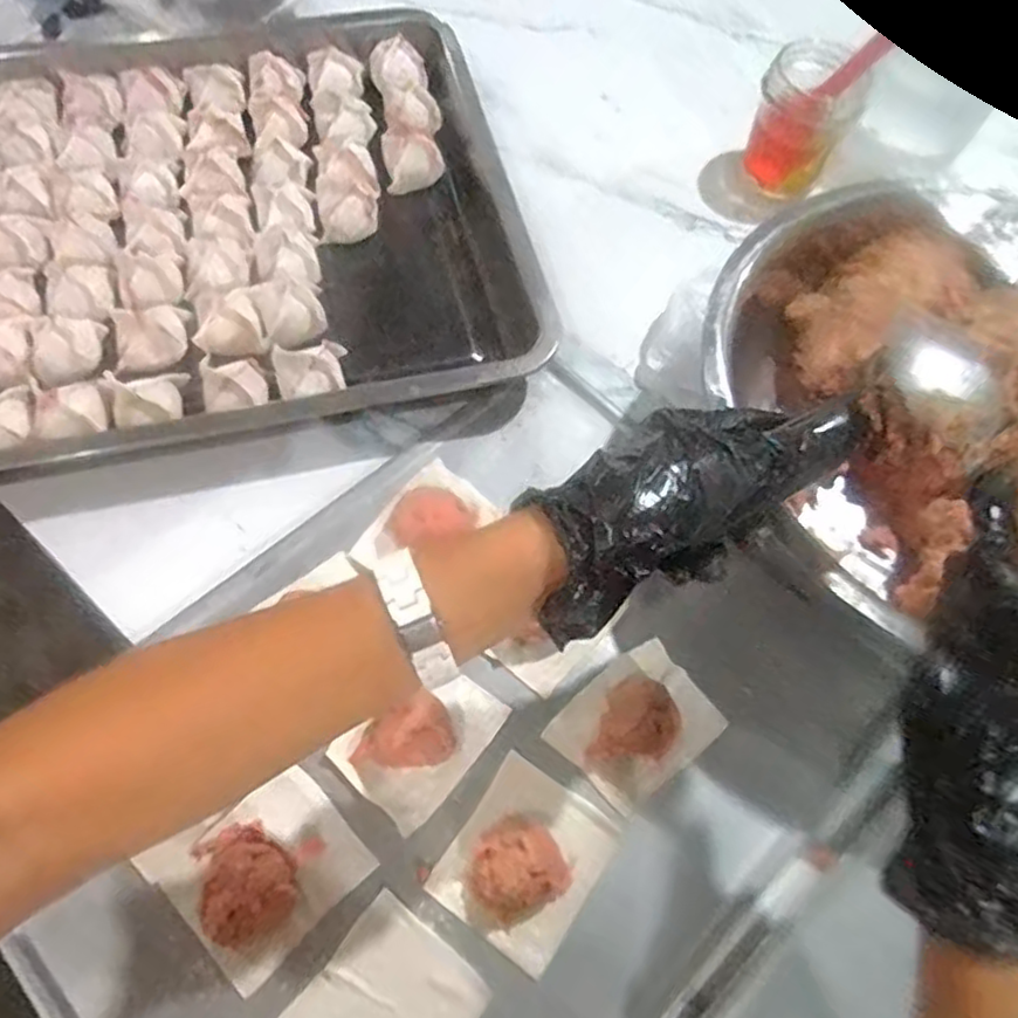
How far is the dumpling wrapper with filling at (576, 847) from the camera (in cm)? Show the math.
Edge pixels: (581, 796), (487, 939)
Physical size parallel to the image plane ≈ 8.9 cm
Size in pixels = √((581 − 487)² + (939 − 796)²) = 171 px
Focal length ≈ 770 px
Depth = focal length × physical size / size in pixels = 770 × 8.9 / 171 = 40.1 cm
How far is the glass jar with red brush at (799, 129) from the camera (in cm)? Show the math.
Edge pixels: (829, 41), (779, 199)
Physical size parallel to the image plane ≈ 13.3 cm
Size in pixels = √((829 − 779)² + (199 − 41)²) = 166 px
Depth = focal length × physical size / size in pixels = 770 × 13.3 / 166 = 61.7 cm
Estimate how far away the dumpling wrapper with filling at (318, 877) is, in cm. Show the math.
Edge pixels: (190, 928), (336, 809)
Physical size parallel to the image plane ≈ 9.4 cm
Size in pixels = √((336 − 190)² + (928 − 809)²) = 188 px
Depth = focal length × physical size / size in pixels = 770 × 9.4 / 188 = 38.5 cm
